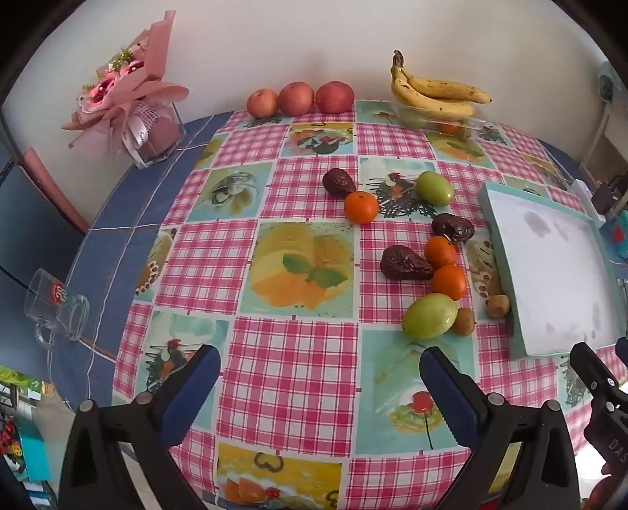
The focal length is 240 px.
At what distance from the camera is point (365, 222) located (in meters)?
0.254

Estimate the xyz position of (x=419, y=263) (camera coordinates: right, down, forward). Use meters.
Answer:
(0.094, -0.012, 0.210)

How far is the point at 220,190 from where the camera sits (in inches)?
12.56

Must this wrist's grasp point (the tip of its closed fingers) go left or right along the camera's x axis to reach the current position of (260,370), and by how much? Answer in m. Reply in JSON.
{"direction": "left", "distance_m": 0.051}

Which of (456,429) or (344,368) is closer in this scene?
(456,429)

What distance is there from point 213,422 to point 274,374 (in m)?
0.077

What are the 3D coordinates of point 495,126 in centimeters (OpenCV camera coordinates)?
(41.3, -35.0, 36.3)

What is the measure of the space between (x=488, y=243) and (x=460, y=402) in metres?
0.247

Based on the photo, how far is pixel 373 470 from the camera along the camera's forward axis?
0.483 feet

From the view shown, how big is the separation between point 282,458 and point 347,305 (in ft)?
0.497

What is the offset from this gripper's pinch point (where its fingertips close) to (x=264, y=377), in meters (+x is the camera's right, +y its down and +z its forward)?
(-0.047, 0.055, 0.065)

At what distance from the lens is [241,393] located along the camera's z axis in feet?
0.620

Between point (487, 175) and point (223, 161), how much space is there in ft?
1.403

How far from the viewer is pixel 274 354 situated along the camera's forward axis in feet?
0.678

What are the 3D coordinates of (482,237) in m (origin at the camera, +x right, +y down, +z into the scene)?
(0.200, -0.047, 0.241)

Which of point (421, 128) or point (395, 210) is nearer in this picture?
point (395, 210)

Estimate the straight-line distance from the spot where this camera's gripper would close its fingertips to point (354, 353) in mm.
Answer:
83

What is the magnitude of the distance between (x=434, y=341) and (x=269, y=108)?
19.41 inches

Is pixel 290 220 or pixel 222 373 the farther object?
pixel 290 220

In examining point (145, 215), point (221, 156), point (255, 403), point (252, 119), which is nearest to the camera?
point (255, 403)

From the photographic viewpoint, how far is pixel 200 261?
10.37 inches

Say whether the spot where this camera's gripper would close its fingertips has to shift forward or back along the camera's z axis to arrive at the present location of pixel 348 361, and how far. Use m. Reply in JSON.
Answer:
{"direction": "forward", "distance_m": 0.067}

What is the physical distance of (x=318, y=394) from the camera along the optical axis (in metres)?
0.185

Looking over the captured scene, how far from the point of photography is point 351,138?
1.116 ft

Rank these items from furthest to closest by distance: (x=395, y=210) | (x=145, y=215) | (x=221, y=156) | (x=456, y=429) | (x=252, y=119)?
(x=252, y=119) → (x=221, y=156) → (x=145, y=215) → (x=395, y=210) → (x=456, y=429)

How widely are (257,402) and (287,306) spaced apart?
0.094 meters

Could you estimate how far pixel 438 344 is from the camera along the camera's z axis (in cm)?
19.5
